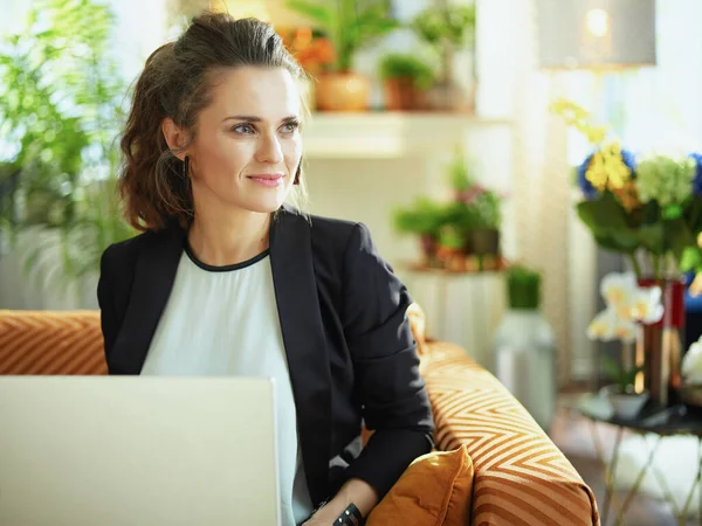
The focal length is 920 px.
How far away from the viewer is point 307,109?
5.36 feet

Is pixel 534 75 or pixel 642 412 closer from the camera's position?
pixel 642 412

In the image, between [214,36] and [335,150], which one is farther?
[335,150]

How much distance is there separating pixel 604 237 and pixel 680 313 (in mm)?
262

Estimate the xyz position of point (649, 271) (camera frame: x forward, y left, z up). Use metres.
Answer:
(2.33, -0.75, -0.02)

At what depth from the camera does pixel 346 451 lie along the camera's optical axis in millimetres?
1521

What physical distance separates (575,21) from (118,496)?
2.05 m

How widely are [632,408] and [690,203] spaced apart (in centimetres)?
51

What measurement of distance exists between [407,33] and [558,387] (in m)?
1.86

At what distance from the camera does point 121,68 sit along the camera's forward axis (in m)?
3.55

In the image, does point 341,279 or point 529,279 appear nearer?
point 341,279

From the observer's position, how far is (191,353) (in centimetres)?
145

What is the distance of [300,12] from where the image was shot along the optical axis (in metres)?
4.39

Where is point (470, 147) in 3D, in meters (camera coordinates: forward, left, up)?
(4.62, -0.60, 0.58)

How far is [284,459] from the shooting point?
1392 millimetres

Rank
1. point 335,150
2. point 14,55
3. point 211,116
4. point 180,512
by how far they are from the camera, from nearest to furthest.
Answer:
point 180,512, point 211,116, point 14,55, point 335,150

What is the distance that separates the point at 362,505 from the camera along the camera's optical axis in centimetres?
137

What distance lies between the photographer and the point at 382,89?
4.48 m

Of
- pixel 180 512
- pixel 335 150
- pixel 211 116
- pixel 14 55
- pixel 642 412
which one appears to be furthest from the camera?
pixel 335 150

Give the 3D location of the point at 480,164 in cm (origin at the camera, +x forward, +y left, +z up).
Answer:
(460, -64, 49)

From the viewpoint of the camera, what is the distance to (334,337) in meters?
1.46

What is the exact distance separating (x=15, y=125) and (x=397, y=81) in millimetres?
1936

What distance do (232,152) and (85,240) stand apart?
194 centimetres
